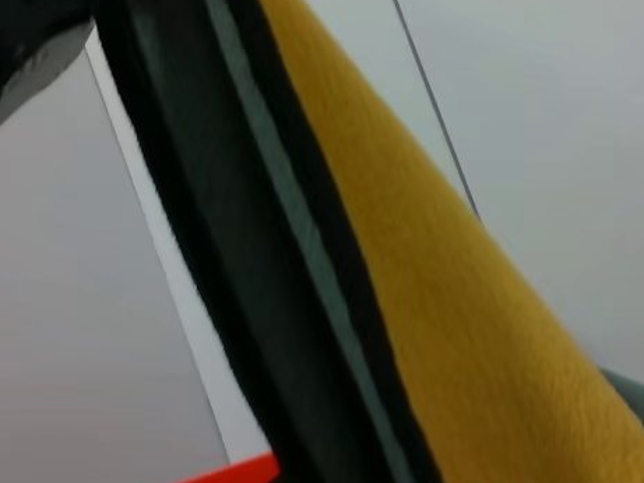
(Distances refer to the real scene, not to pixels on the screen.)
distance from pixel (232, 430) to pixel (368, 39):
0.42 m
additional distance pixel (70, 169) beyond pixel (599, 122):
0.34 m
pixel (105, 150) distance from lens:
0.90 m
pixel (91, 106) range from camera:
0.90 m
distance between pixel (95, 469) and pixel (70, 169):
0.30 m
pixel (232, 430) camera distance:
0.86 m
pixel (368, 39) depth value:
0.65 m
pixel (95, 469) camera distance:
0.79 m
